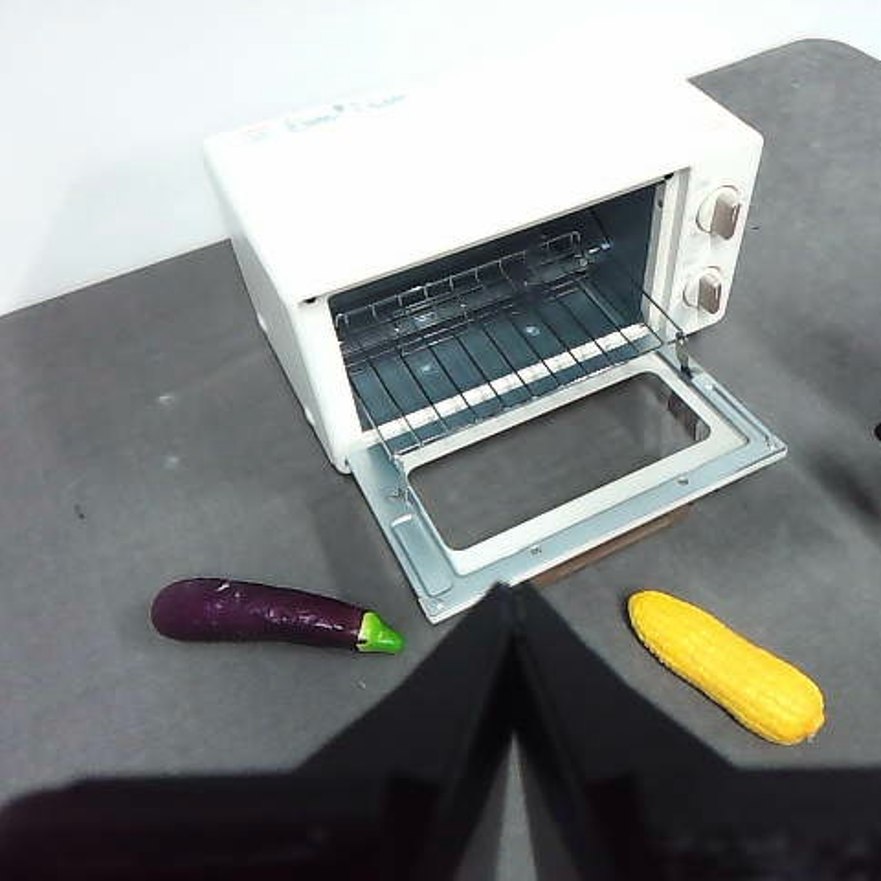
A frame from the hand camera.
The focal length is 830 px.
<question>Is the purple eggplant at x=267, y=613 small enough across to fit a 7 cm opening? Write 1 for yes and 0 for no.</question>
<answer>1</answer>
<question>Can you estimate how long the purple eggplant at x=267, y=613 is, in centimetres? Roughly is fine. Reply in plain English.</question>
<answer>Tip to tip, the purple eggplant at x=267, y=613 measures about 16 cm.</answer>
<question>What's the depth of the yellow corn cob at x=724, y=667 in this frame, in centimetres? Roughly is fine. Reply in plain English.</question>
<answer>The distance from the camera to the yellow corn cob at x=724, y=667 is 52 cm.</answer>
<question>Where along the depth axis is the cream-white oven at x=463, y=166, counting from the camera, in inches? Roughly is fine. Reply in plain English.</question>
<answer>The camera is separated from the cream-white oven at x=463, y=166 by 23 in.</answer>
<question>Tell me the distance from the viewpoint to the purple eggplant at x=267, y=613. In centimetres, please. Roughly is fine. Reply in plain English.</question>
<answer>From the viewpoint of this photo, the purple eggplant at x=267, y=613 is 55 cm away.</answer>
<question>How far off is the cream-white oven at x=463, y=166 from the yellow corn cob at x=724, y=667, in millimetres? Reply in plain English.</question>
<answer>The distance from the yellow corn cob at x=724, y=667 to the cream-white oven at x=463, y=166 is 373 mm.</answer>
